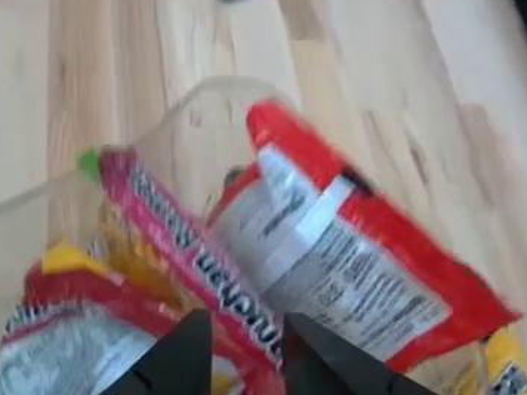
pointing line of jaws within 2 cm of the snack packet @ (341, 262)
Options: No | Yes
No
